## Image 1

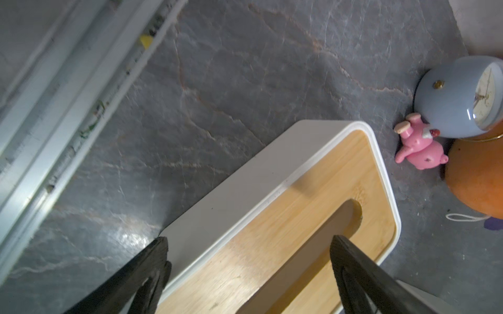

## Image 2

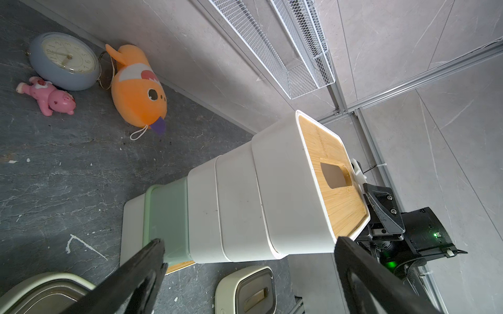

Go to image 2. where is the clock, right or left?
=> left
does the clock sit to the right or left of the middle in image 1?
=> right
